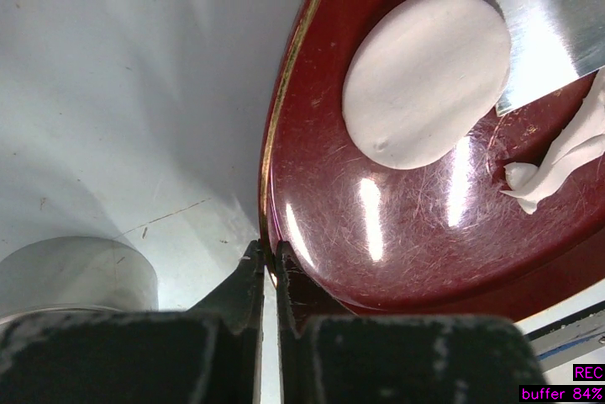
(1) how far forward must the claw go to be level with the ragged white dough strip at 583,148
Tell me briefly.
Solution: 2.1 inches along the approach axis.
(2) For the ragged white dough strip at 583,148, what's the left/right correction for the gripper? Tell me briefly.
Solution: Roughly 6.1 inches right.
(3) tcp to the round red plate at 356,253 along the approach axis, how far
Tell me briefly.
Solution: Approximately 0.8 inches.
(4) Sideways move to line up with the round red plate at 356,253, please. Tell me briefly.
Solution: Probably 1.7 inches right.
